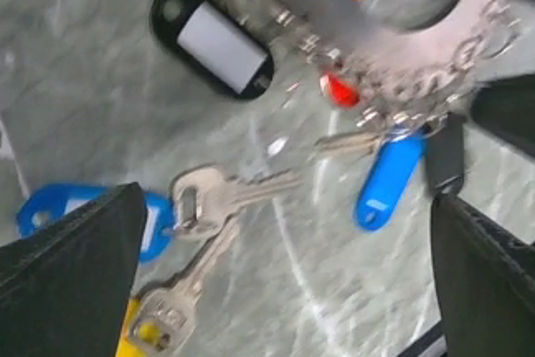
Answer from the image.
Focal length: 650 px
If a robot sorting these two by position mixed up its rule and ordered them left-to-right instead of right-to-left, which comes first, the blue key at x=398, y=161 or the black-tagged key at x=192, y=25? -> the black-tagged key
Someone behind the camera has a finger on the black-tagged key at x=192, y=25. Should I tell them to slide it left or right to reach the blue-tagged key at x=53, y=202? -> left
When pixel columns are numbered from the left, which object has the smaller column index, the blue-tagged key at x=53, y=202 or the blue key at x=398, y=161? -> the blue-tagged key
If a robot cleared objects in order of distance from the camera, farthest first, would the blue key at x=398, y=161 be cleared before the blue-tagged key at x=53, y=202? -> yes
Does reaching the blue-tagged key at x=53, y=202 with the camera take a longer move than reaching the blue key at x=398, y=161? -> no
